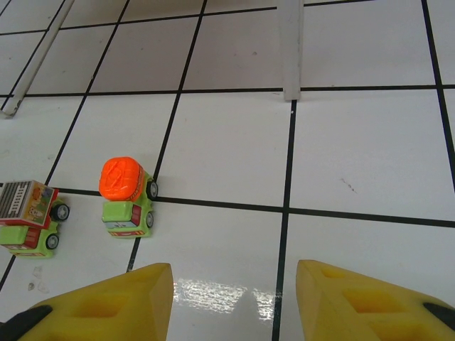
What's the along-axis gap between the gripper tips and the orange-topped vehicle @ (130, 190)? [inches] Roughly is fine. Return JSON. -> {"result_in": 3}
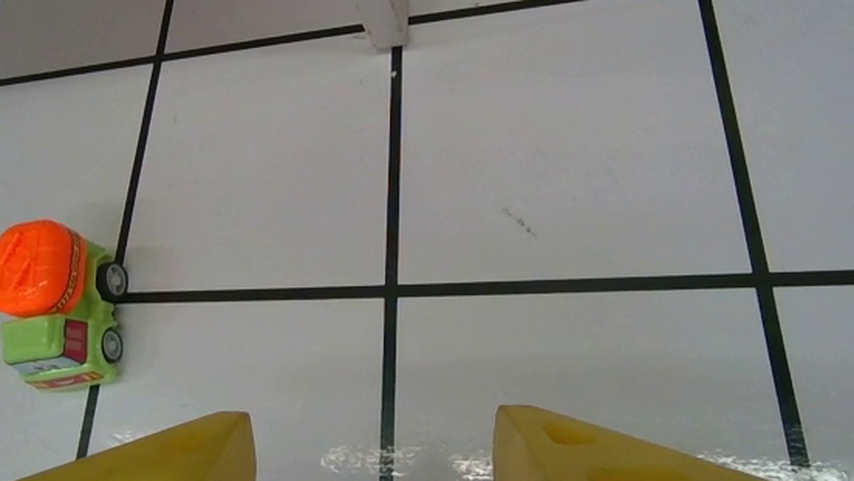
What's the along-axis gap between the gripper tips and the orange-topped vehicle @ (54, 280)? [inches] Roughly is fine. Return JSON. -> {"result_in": 3}
